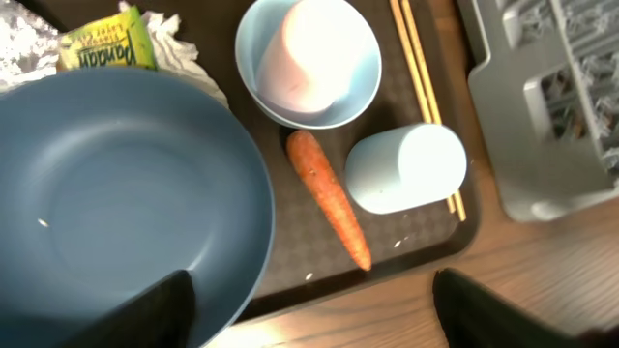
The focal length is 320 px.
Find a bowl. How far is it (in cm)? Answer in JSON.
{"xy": [265, 14], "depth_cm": 24.4}
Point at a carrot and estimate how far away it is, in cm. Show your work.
Position in the image: (306, 154)
Edge pixels: (294, 132), (368, 269)
Apparent size = √((368 − 294)² + (269 − 132)²) = 156 px
True size ≈ 13.5 cm
Distance = focal length × true size ÷ apparent size = 320 × 13.5 ÷ 156 = 27.7 cm
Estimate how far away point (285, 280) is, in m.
0.270
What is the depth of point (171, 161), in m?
0.254
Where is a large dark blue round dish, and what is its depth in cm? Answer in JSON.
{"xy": [136, 196], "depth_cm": 24.5}
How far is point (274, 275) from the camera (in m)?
0.268
